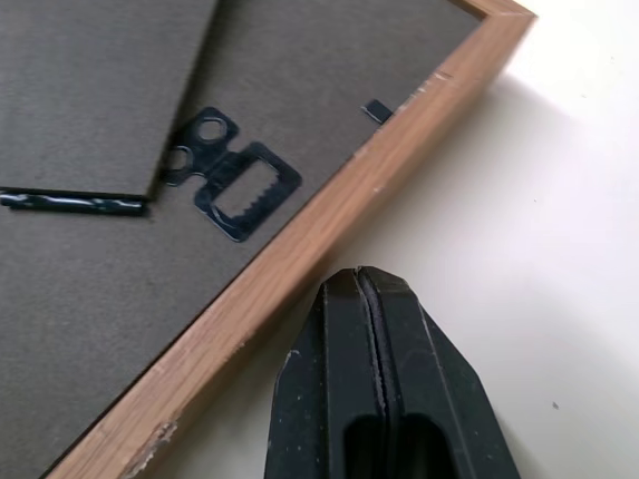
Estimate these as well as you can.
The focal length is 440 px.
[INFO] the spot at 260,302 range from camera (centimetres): 8
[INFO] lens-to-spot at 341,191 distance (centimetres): 9
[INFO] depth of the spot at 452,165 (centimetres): 12
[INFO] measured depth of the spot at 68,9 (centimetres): 11
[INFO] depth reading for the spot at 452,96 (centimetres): 10
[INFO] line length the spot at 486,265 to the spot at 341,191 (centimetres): 4
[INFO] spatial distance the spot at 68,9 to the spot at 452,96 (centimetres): 10
